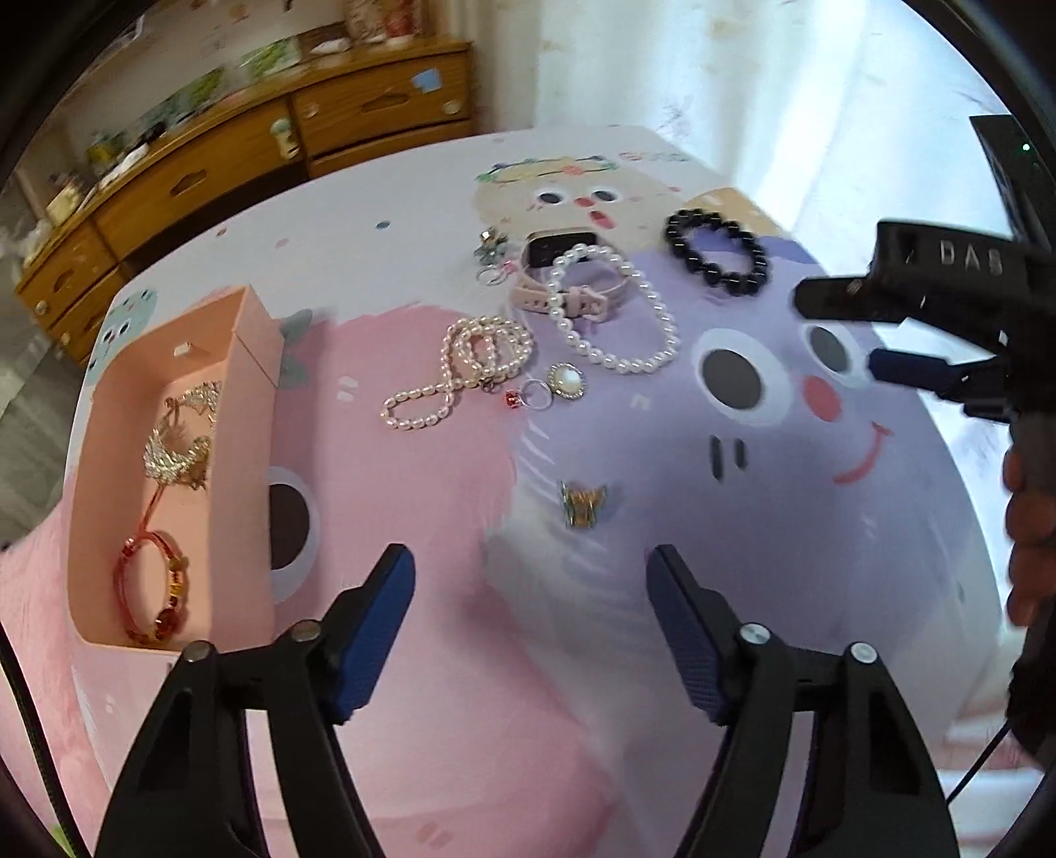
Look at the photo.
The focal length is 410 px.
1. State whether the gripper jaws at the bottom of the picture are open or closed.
Open
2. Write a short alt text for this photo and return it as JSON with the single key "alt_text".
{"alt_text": "Bracelets and other small accessories on a table with a cartoon-patterned cover, beside a pink box, seen between gripper jaws."}
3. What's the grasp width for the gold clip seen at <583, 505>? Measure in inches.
0.7
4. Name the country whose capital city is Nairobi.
Kenya
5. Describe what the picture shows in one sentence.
A gripper hovers over a table with a colourful cartoon-face cover, on which lie pearl-like strands, a black beaded bracelet, a pink-strapped watch and small trinkets, next to a pink box holding more jewellery.
